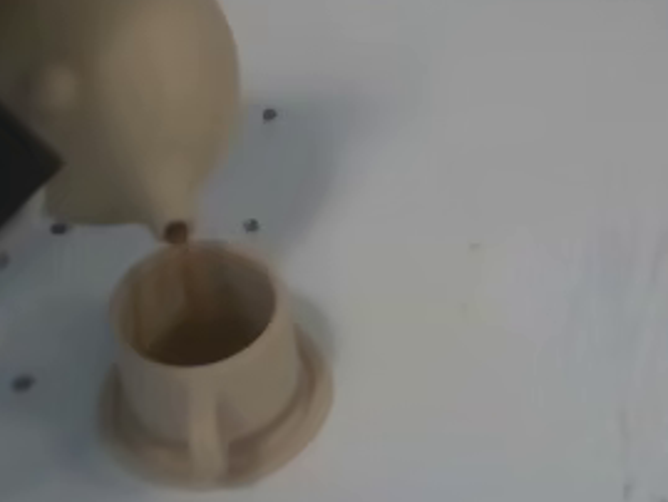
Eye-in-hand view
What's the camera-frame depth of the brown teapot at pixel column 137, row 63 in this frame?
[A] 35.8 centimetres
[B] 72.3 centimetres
A
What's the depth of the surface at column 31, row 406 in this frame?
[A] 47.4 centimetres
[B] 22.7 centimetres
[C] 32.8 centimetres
A
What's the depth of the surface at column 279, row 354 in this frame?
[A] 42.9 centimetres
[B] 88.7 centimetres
A
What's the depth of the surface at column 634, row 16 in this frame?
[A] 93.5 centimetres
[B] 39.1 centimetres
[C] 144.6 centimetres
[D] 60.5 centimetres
D
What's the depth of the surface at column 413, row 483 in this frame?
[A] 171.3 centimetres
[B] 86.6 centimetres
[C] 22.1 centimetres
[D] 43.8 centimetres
D
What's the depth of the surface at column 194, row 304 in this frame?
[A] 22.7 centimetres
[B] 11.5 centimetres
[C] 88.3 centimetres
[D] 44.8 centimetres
D
